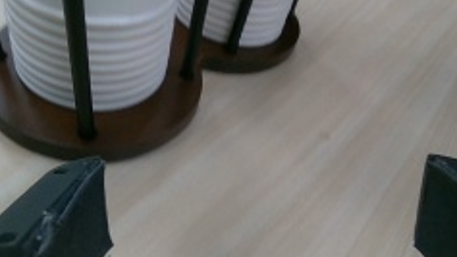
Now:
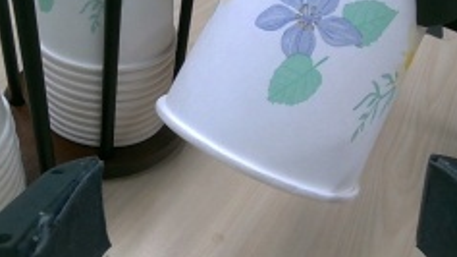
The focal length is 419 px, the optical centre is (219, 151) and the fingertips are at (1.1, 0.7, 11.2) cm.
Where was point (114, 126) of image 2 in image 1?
[244, 22]
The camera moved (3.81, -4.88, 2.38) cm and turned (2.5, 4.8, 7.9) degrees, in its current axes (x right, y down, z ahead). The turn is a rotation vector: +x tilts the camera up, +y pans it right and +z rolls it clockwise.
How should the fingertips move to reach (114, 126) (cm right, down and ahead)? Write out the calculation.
Same point in image 1: (244, 22)
Lens distortion: small
Corrected for the turn = (244, 22) rotated by (-2.5, -4.8, -7.9) degrees = (192, 42)
Shift in y = 42 - 126 = -84 px
Pixels from centre = 42 - 151 = -109 px
Depth = (focal length * move down - pixels from centre * move ahead) / shift = (419 * (-4.88) - (-109) * 2.38) / (-84) = (-2044.72 - (-259.42)) / (-84) = -1785.3 / (-84) = 21.3 cm
Right of the camera = (x - centre x) * depth / focal length = (114 - 219) * 21.3 / 419 = -5.3 cm
Down from the camera = (y - centre y) * depth / focal length = (126 - 151) * 21.3 / 419 = -1.3 cm
From the fingertips = (right, down, depth) - fingertips = (-5.3, -1.3, 21.3) - (1.1, 0.7, 11.2) = (-6.4, -2.0, 10.1) cm
Between the fingers? no
